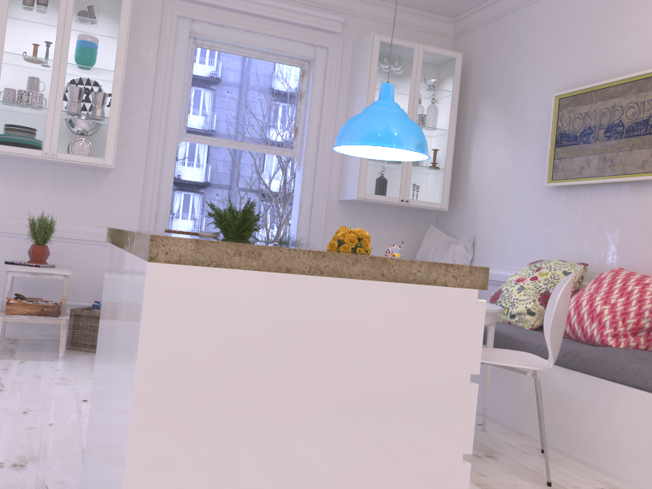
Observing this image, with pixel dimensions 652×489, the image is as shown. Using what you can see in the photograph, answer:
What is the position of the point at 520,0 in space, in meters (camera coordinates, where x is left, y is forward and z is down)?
(-1.47, 5.26, -1.84)

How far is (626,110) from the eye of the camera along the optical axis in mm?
4067

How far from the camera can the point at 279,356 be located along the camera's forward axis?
125 cm

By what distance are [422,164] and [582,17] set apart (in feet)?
5.43

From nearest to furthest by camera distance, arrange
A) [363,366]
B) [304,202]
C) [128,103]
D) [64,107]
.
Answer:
[363,366] < [64,107] < [128,103] < [304,202]

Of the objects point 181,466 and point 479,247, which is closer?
point 181,466

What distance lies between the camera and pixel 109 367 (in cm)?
163

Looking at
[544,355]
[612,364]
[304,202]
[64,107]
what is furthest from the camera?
[304,202]

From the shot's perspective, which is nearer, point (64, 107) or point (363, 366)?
point (363, 366)

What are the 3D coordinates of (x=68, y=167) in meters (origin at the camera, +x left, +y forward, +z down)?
(1.85, 5.12, -0.55)

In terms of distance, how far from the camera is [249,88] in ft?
18.7

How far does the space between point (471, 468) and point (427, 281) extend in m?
1.85

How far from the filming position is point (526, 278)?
4.31 m

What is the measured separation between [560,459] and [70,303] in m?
3.49

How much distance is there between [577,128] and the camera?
4.46 metres

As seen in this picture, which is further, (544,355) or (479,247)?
(479,247)

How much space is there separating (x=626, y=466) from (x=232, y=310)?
240 cm

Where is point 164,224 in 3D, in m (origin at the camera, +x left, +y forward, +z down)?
(1.23, 5.40, -0.15)

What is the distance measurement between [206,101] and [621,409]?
12.7 feet

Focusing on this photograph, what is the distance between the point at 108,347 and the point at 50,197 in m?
3.69

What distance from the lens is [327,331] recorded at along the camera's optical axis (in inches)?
50.3

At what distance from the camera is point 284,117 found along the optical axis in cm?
582

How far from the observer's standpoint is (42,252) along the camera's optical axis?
4.60m
